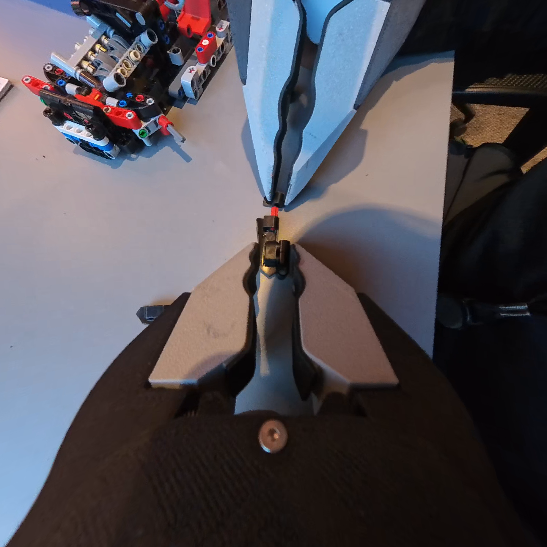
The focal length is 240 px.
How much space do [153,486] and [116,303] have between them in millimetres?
134

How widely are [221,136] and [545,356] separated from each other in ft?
0.857

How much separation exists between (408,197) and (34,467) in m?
0.275

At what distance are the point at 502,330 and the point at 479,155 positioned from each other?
0.223 metres

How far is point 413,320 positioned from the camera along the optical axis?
0.483 ft

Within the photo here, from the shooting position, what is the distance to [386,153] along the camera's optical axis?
177mm

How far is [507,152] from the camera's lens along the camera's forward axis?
0.266 meters

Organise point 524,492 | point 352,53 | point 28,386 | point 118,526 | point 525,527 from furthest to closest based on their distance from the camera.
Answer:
1. point 525,527
2. point 524,492
3. point 28,386
4. point 352,53
5. point 118,526

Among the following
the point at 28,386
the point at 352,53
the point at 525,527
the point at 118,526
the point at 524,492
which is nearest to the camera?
the point at 118,526

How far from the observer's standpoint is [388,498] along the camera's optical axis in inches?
1.67

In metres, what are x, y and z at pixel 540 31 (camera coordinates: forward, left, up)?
(0.190, -0.220, 0.199)

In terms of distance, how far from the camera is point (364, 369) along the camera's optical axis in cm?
6.7

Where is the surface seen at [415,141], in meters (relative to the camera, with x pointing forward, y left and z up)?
(0.179, -0.109, 0.101)

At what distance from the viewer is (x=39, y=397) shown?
0.457 feet

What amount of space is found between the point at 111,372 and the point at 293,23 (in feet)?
0.536

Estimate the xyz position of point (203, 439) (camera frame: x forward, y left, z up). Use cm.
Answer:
(5.0, 1.4, -3.4)

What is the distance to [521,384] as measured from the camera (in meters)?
0.157

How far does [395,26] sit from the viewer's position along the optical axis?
10.6 cm

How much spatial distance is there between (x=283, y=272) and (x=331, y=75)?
0.106 metres

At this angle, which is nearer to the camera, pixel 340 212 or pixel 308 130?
pixel 308 130

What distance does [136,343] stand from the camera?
2.95 inches

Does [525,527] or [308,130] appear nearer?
[308,130]

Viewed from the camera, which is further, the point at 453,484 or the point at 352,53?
the point at 352,53
